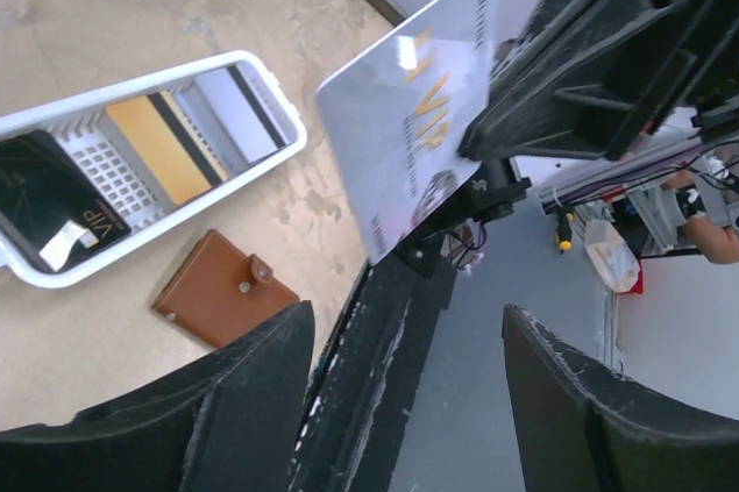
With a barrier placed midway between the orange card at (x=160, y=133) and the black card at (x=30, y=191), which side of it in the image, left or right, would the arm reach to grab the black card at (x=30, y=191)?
left

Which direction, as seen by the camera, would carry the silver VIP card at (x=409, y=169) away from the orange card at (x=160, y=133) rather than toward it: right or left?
right

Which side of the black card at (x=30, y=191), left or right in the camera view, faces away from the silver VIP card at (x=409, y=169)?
left

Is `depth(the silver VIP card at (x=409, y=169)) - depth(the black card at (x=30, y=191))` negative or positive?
negative

